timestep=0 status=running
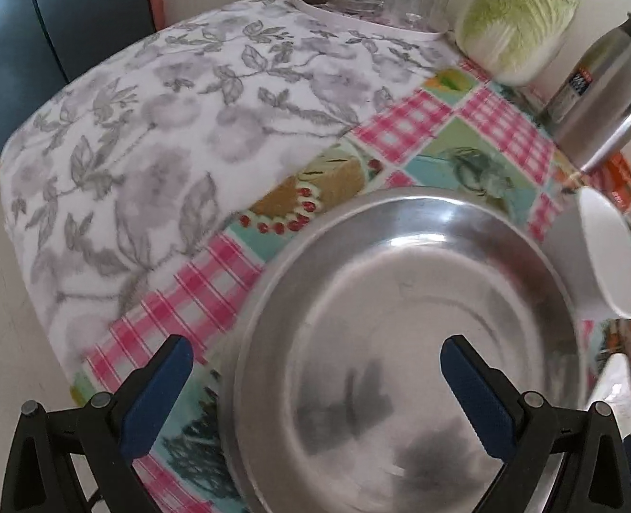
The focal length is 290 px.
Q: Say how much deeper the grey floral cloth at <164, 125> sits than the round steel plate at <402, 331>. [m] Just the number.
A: 0.041
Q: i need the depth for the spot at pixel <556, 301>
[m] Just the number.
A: 0.155
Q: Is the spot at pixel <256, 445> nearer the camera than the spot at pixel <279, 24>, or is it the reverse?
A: spot at pixel <256, 445>
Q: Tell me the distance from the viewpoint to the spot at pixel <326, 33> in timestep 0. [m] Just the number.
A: 0.292
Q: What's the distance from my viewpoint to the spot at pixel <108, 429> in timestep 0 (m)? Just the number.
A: 0.051
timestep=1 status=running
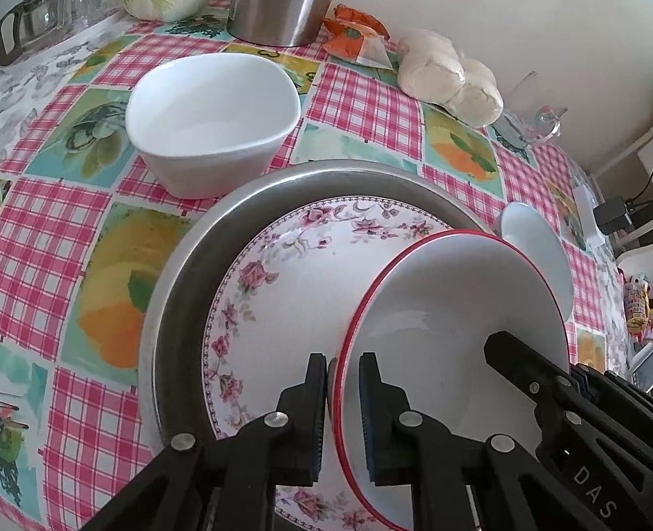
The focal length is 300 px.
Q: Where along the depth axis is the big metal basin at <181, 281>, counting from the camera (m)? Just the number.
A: 0.117
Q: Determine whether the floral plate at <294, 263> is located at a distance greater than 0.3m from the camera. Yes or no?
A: No
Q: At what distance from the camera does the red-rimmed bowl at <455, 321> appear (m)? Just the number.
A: 0.137
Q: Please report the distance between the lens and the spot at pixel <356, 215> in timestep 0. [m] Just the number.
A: 0.153
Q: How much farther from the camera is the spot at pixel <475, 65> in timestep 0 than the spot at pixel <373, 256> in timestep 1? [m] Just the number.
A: 0.137
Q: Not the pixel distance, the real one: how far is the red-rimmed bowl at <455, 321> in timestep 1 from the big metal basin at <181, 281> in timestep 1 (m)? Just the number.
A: 0.128
